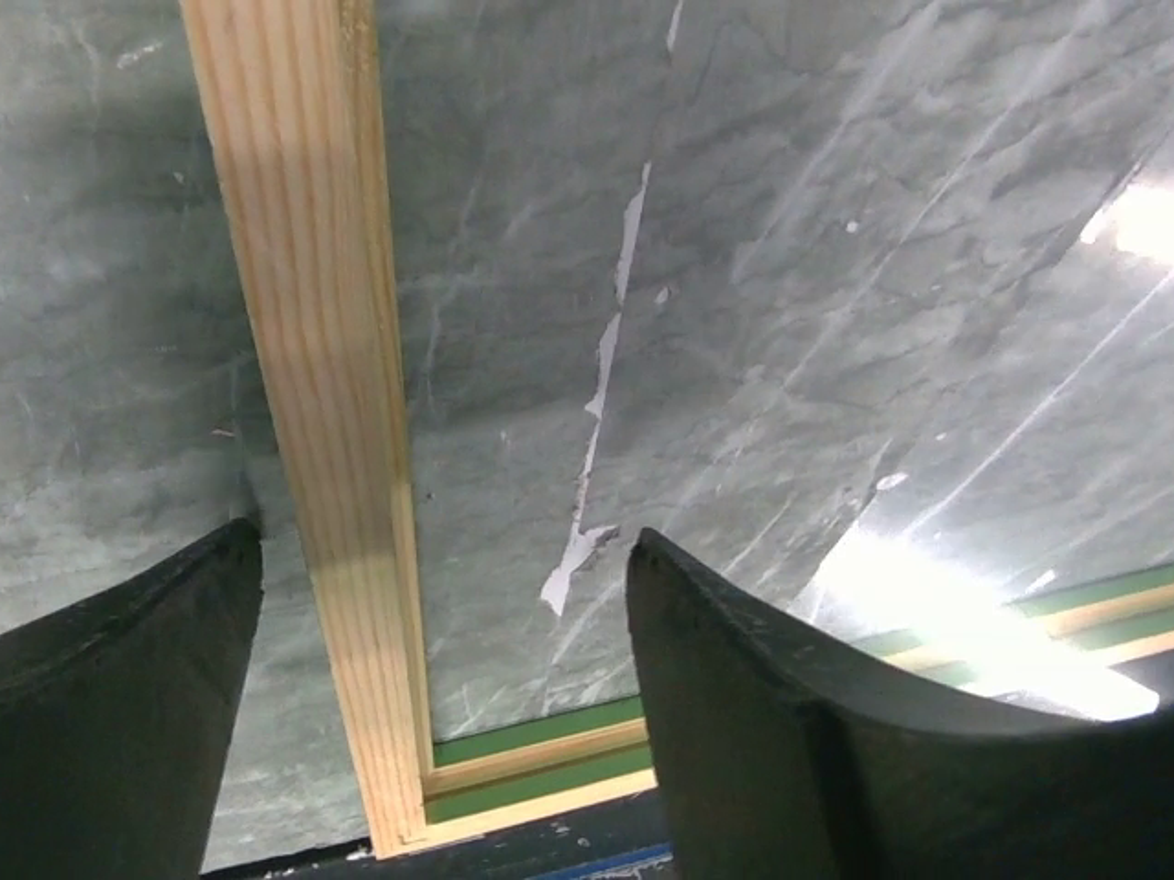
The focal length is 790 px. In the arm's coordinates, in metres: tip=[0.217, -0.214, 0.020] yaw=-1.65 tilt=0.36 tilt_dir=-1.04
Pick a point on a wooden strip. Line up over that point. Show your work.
Wooden strip: at (270, 59)
Where the gripper would land: (428, 494)
Offset right in the image ≈ -0.020 m
Offset up in the image ≈ 0.087 m
Image right, in the arm's axes = (cos(yaw), sin(yaw)) = (cos(-1.65), sin(-1.65)) = (-0.079, -0.997)
Image up, in the arm's axes = (-sin(yaw), cos(yaw)) = (0.997, -0.079)
Move = offset right · image right + offset up · image up = -0.020 · (-0.079, -0.997) + 0.087 · (0.997, -0.079) = (0.088, 0.013) m
Goal = tip + move = (0.217, -0.214) + (0.088, 0.013) = (0.305, -0.201) m
Length of the move = √(0.088² + 0.013²) = 0.089 m
Lined up to begin with (within 0.02 m)? 0.089 ≥ 0.02, so no
